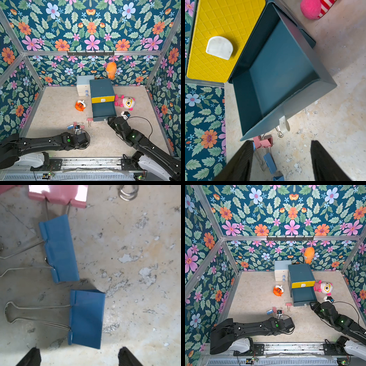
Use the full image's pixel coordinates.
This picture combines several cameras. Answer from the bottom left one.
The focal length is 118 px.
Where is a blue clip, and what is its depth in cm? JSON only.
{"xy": [86, 319], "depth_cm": 11.1}
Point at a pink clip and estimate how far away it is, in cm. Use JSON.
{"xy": [58, 193], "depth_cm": 10.2}
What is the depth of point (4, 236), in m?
0.110
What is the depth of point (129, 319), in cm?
14.0
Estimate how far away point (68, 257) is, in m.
0.104
